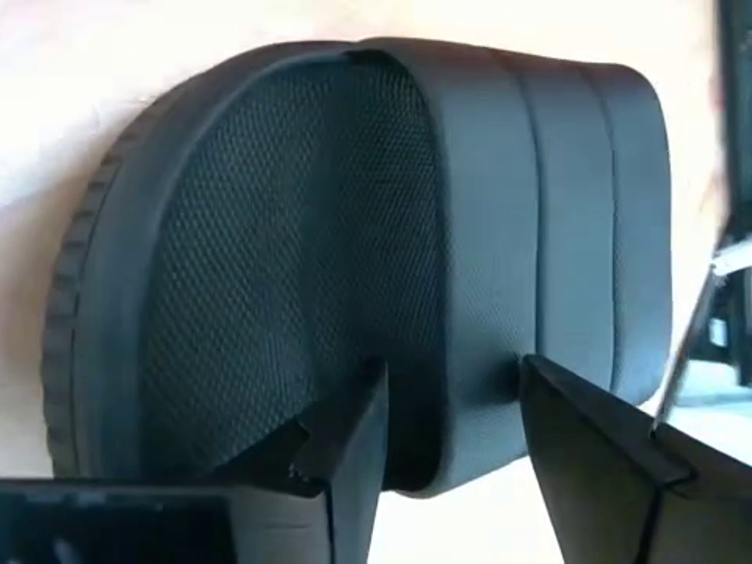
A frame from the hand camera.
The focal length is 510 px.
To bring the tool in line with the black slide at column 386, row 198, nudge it left.
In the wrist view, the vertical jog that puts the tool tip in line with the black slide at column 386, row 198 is 1.5 inches up.
